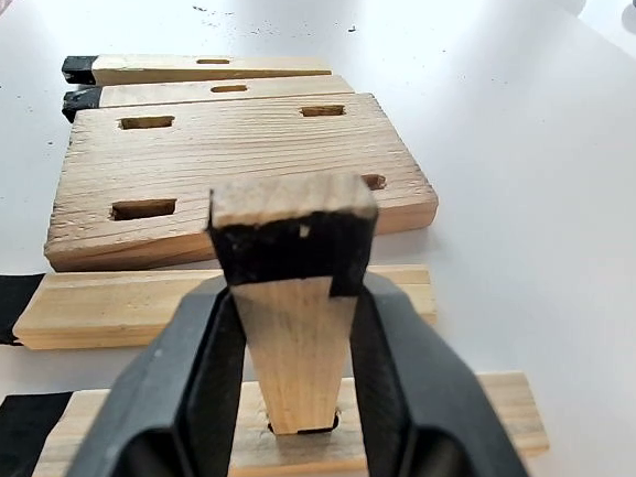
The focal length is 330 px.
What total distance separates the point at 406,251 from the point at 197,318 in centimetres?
15.4

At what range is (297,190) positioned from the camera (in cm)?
6.8

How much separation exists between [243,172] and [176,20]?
294 millimetres

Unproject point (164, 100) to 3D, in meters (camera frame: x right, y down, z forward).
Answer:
(-0.110, -0.099, 0.244)

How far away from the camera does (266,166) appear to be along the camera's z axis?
20.5 cm

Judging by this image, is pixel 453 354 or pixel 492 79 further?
pixel 492 79

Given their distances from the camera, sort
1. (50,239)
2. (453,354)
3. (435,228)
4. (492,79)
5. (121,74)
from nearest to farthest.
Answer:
(453,354) < (50,239) < (435,228) < (121,74) < (492,79)

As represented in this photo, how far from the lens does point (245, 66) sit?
28.5 centimetres

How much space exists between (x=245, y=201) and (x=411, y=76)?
12.75 inches

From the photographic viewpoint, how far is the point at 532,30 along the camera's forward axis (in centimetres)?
42.2

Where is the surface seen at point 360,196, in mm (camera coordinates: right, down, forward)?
(8, -8, 67)

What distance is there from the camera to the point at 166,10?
396 millimetres

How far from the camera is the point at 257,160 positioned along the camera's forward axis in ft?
0.683

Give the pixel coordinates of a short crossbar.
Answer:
(292, 338)

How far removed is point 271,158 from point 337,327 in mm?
152

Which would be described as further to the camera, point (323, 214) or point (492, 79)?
point (492, 79)

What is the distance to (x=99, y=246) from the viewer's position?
160mm

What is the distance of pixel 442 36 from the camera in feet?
1.289
